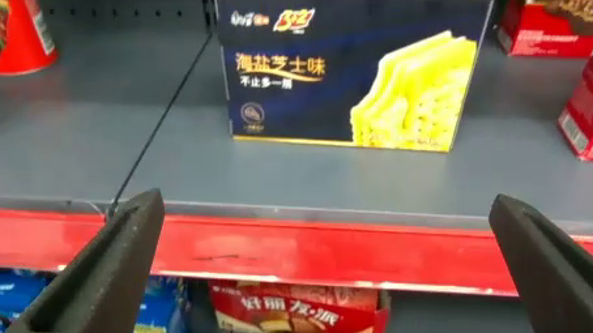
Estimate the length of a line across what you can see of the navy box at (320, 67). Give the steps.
Actual size: about 16.1 cm
Opposite edges: (225, 67), (473, 67)
Size in the image = 473 - 225 = 248 px
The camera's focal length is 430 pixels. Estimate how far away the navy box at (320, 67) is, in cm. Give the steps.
Distance from the camera = focal length * actual size / size in the image = 430 * 16.1 / 248 = 27.9 cm
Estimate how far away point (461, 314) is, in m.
0.684
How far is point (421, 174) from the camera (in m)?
0.299
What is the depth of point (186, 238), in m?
0.273
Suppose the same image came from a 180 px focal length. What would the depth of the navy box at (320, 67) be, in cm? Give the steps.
Distance from the camera = focal length * actual size / size in the image = 180 * 16.1 / 248 = 11.7 cm
